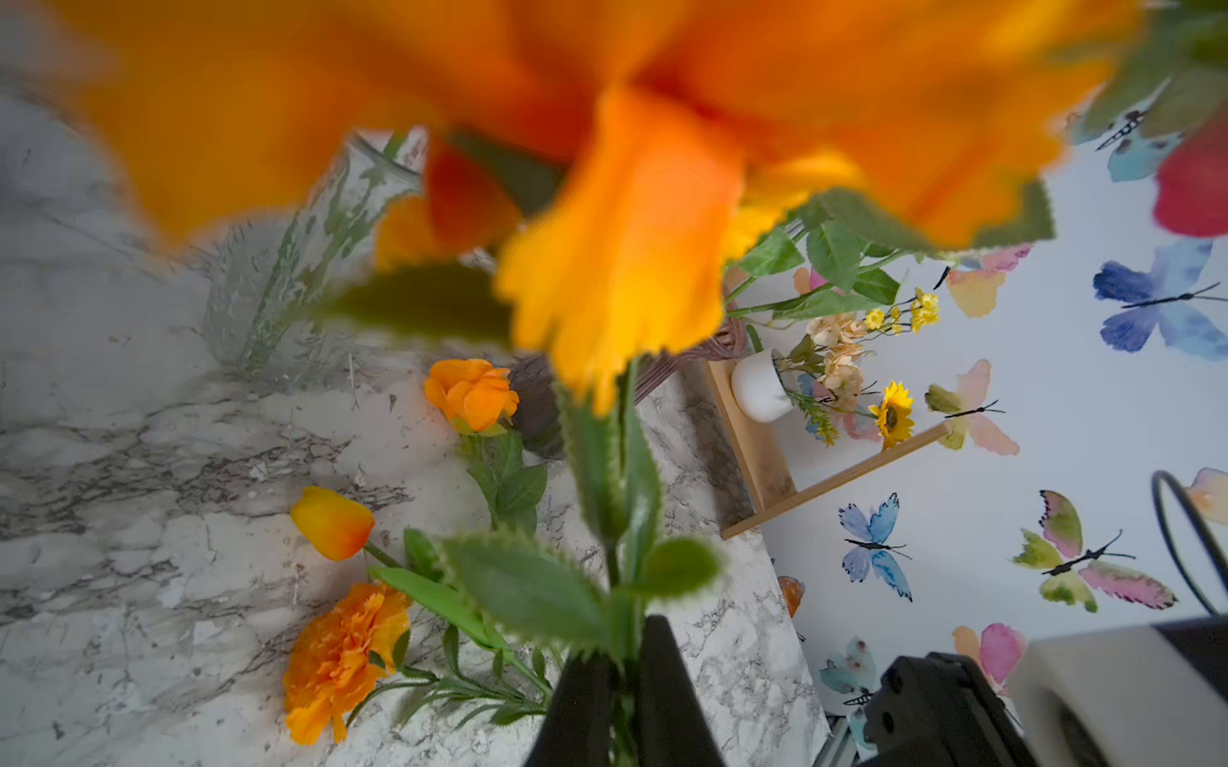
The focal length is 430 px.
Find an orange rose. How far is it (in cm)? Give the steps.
Position in the image: (471, 392)
Opposite edges: (426, 395), (518, 395)
Size in pixels = 518 - 426 = 92 px
Physical size ≈ 7.2 cm
Depth = focal length * physical size / size in pixels = 430 * 7.2 / 92 = 33.7 cm
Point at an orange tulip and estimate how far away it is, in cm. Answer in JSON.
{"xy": [334, 520], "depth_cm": 24.7}
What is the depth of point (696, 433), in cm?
67.0
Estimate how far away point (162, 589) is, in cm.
21.1
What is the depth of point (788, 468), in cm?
71.7
